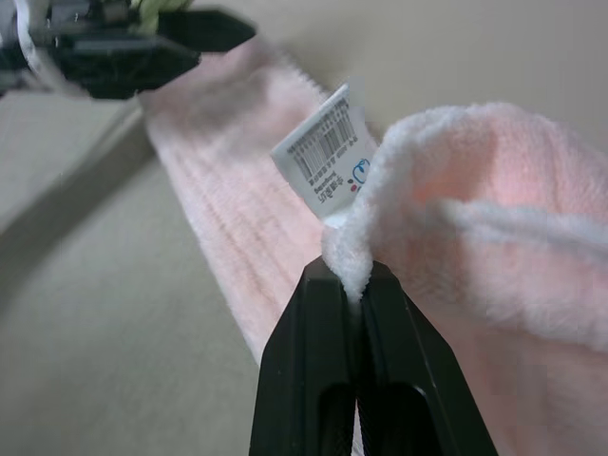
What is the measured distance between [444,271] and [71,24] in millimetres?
235

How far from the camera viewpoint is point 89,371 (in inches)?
8.08

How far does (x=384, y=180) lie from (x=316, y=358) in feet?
0.13

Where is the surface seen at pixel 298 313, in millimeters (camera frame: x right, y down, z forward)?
(0, 16, 70)

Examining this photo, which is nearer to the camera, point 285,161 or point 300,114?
point 285,161

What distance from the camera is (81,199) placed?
278 mm

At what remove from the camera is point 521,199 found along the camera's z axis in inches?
3.92

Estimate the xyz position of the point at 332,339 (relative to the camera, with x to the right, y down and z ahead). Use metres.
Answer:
(0.006, 0.019, 0.064)

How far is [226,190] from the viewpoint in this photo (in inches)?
8.67

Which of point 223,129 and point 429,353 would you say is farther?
point 223,129

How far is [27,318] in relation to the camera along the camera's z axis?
24.0 cm

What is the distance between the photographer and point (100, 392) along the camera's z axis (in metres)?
0.20

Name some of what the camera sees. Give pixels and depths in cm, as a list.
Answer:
- small white barcode tag [328,153]: 11.3 cm

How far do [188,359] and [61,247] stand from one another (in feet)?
0.47

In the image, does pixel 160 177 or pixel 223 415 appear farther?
pixel 160 177

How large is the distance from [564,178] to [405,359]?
7.4 cm

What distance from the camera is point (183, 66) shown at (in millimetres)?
192

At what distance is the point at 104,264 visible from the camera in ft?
0.78
